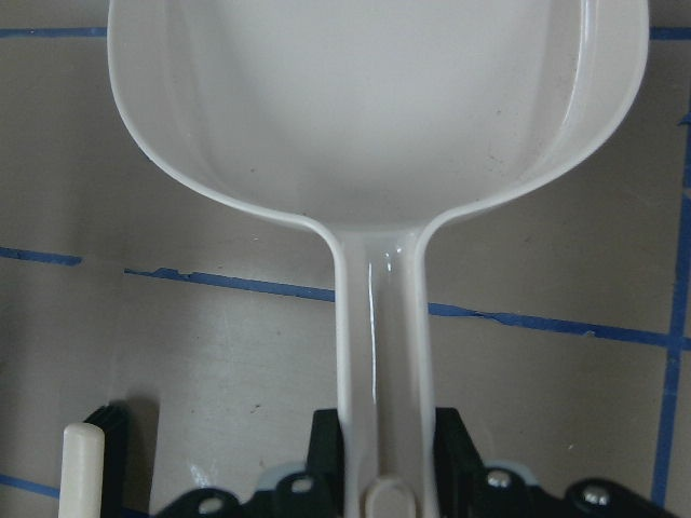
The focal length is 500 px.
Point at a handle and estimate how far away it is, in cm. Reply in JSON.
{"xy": [382, 340], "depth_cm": 16.0}
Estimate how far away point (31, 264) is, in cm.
50.1
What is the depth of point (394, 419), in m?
0.150
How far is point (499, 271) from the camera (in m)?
0.400
